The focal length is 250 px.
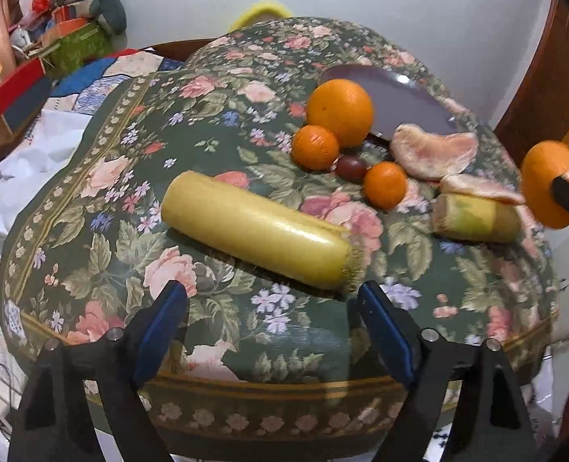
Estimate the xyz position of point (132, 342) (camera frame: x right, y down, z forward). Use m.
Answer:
(-0.049, 0.038, 0.064)

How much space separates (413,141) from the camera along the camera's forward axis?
19.3cm

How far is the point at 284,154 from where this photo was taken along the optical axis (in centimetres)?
19.2

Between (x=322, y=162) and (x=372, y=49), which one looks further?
(x=372, y=49)

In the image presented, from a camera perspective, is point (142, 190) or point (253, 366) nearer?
point (253, 366)

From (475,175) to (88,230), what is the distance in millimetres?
380

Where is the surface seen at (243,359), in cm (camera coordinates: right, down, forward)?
(-1.9, 6.3, 10.8)

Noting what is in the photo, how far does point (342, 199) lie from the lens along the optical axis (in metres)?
0.172

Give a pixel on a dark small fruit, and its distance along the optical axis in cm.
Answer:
(351, 167), 18.6 cm

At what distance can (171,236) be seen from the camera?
5.53 inches

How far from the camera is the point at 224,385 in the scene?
0.101m

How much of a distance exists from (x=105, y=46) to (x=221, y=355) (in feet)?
5.705

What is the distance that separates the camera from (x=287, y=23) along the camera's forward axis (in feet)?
1.578

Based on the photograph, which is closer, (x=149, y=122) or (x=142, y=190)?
(x=142, y=190)

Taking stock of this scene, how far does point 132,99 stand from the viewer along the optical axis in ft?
0.835

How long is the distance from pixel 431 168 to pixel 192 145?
0.213 metres

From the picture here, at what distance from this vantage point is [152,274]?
12.7 cm
